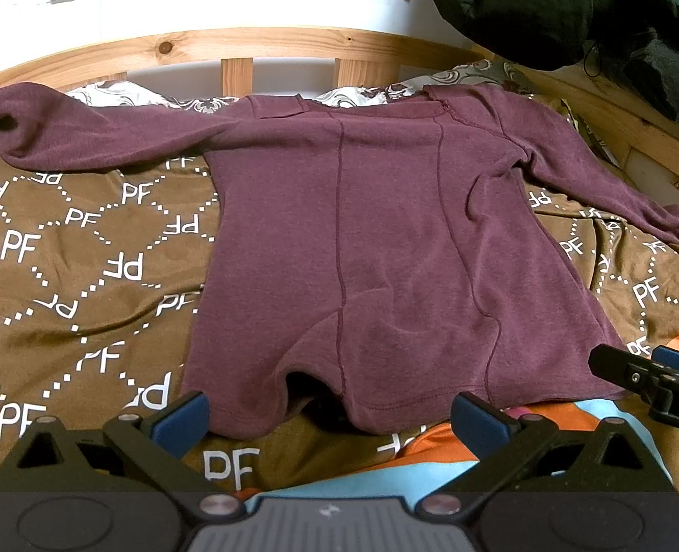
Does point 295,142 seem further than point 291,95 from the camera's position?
No

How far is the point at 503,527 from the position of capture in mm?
46

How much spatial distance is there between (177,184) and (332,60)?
0.37m

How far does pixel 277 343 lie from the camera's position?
22.8cm

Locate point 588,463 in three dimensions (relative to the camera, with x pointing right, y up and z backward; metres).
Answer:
(0.053, -0.038, -0.060)

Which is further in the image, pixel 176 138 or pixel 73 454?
pixel 176 138

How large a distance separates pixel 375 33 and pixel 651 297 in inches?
23.15

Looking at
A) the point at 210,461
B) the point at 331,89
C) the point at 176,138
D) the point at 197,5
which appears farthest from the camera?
the point at 331,89

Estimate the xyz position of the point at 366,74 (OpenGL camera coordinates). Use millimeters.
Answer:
(49, 361, -609)

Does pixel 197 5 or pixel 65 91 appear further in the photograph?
pixel 197 5

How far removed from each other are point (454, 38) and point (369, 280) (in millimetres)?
727

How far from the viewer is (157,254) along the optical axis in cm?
28.7

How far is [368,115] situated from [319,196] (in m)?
0.20

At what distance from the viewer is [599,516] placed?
43 millimetres

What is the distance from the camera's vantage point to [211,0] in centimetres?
47.1

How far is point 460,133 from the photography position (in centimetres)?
45.8

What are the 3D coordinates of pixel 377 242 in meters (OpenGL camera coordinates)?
(0.032, 0.029, -0.321)

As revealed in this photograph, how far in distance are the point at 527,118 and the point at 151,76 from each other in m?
0.53

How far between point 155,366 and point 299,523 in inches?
7.21

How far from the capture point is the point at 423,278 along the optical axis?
0.939ft

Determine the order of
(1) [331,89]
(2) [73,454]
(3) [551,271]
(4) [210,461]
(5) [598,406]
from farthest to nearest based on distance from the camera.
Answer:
1. (1) [331,89]
2. (3) [551,271]
3. (5) [598,406]
4. (4) [210,461]
5. (2) [73,454]

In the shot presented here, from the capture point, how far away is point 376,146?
437 mm

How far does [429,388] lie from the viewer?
0.21 meters
